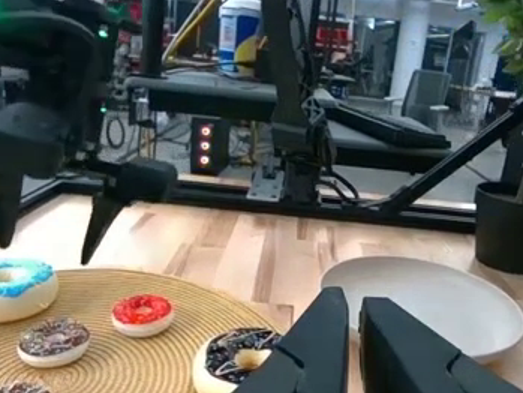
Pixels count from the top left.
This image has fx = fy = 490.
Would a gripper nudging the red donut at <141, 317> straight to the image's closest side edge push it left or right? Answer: left
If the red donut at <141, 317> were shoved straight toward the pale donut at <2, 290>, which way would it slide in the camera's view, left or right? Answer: left
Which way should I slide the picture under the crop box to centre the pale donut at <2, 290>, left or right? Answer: right
